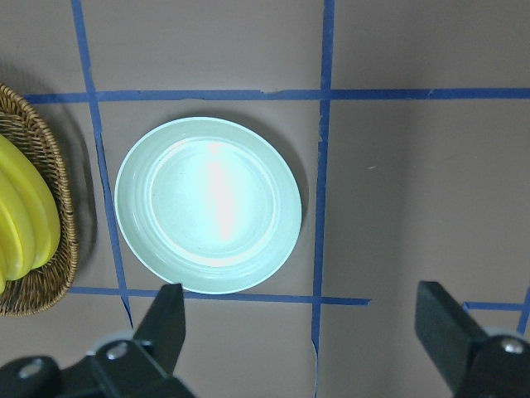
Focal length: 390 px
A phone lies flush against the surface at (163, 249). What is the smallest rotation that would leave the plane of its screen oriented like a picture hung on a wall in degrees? 65°
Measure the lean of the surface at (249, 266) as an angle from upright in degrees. 63°
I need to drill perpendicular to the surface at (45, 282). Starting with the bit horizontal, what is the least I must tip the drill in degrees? 51°
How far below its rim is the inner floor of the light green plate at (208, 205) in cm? 1.9 centimeters
